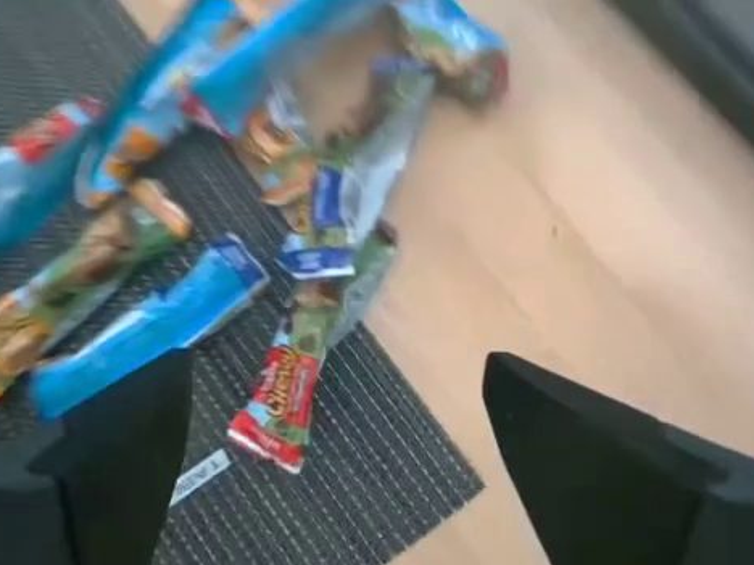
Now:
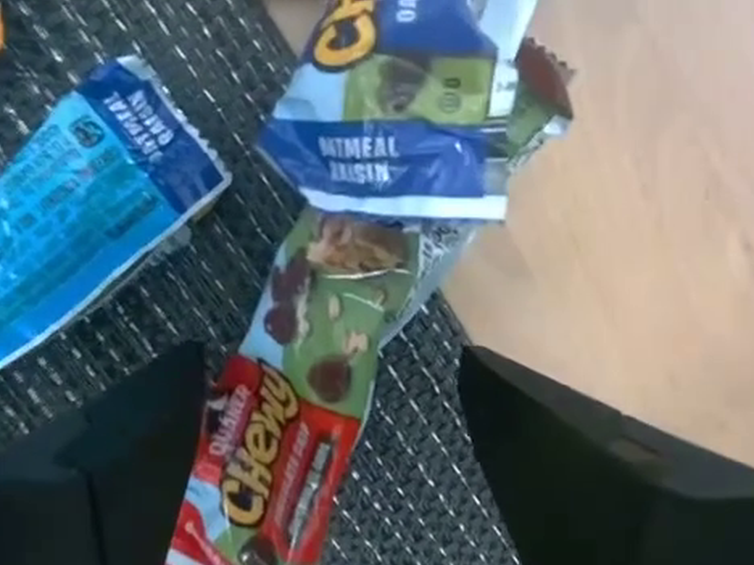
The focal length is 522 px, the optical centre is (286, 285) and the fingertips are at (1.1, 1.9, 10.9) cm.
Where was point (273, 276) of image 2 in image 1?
[285, 312]
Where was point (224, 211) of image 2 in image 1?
[266, 295]
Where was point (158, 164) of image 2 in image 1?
[241, 272]
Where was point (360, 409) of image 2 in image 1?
[319, 356]
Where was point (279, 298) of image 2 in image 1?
[287, 318]
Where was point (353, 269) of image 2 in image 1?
[315, 304]
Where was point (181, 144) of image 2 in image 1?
[249, 264]
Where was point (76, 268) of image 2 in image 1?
[209, 310]
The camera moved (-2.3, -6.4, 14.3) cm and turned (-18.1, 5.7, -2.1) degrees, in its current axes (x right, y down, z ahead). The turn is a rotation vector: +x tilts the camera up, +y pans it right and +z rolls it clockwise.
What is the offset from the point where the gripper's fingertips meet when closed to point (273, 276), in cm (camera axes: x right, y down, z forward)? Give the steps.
In image 1: (285, 312)
Lens distortion: small
Corrected for the turn = (285, 312) rotated by (18.1, -5.7, 2.1) degrees = (234, 142)
Parallax in y = 142 - 276 = -134 px
Pixels from centre = 142 - 285 = -143 px
Depth = (focal length * move down - pixels from centre * move ahead) / parallax = (522 * (-6.4) - (-143) * 14.3) / (-134) = (-3340.8 - (-2044.9)) / (-134) = -1295.9 / (-134) = 9.7 cm
Right of the camera = (x - centre x) * depth / focal length = (273 - 286) * 9.7 / 522 = -0.2 cm
Down from the camera = (y - centre y) * depth / focal length = (276 - 285) * 9.7 / 522 = -0.2 cm
Offset = (right, down, depth) - fingertips = (-0.2, -0.2, 9.7) - (1.1, 1.9, 10.9) = (-1.3, -2.1, -1.2) cm
Would closing now pinch that exact spot? no
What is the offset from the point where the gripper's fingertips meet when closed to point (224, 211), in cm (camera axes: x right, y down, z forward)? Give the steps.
In image 1: (266, 295)
Lens distortion: small
Corrected for the turn = (266, 295) rotated by (18.1, -5.7, 2.1) degrees = (214, 123)
Parallax in y = 123 - 211 = -88 px
Pixels from centre = 123 - 285 = -162 px
Depth = (focal length * move down - pixels from centre * move ahead) / parallax = (522 * (-6.4) - (-162) * 14.3) / (-88) = (-3340.8 - (-2316.6)) / (-88) = -1024.2 / (-88) = 11.6 cm
Right of the camera = (x - centre x) * depth / focal length = (224 - 286) * 11.6 / 522 = -1.4 cm
Down from the camera = (y - centre y) * depth / focal length = (211 - 285) * 11.6 / 522 = -1.6 cm
Offset = (right, down, depth) - fingertips = (-1.4, -1.6, 11.6) - (1.1, 1.9, 10.9) = (-2.5, -3.5, 0.7) cm
Would closing now pinch that exact spot? no
